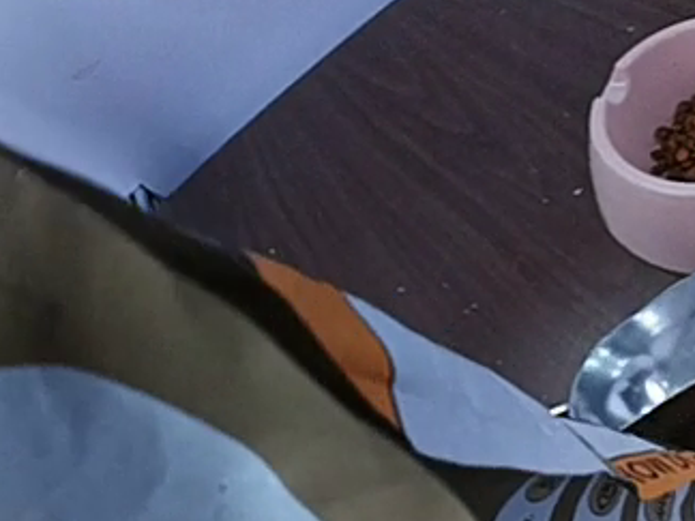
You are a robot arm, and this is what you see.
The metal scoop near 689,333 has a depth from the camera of 0.277 meters.
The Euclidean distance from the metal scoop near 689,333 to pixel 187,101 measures 0.597 meters.
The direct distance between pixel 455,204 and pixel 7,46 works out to 0.476 meters.
